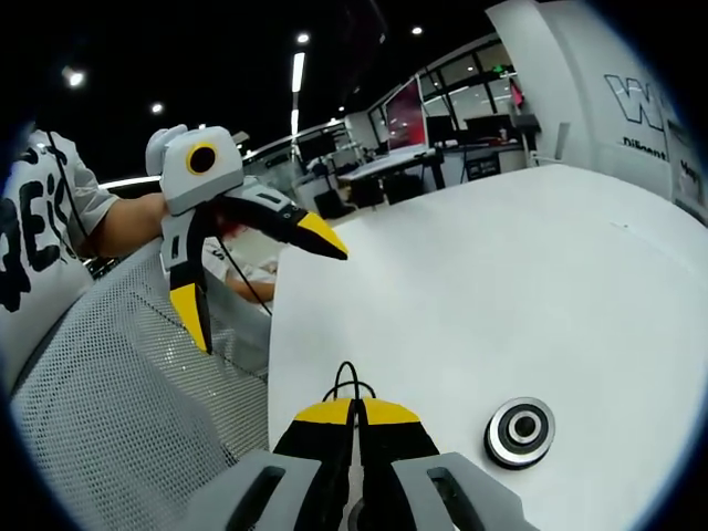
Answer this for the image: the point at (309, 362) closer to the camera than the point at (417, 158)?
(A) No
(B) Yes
B
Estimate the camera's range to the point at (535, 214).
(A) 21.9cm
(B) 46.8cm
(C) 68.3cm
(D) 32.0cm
D
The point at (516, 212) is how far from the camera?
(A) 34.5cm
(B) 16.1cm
A
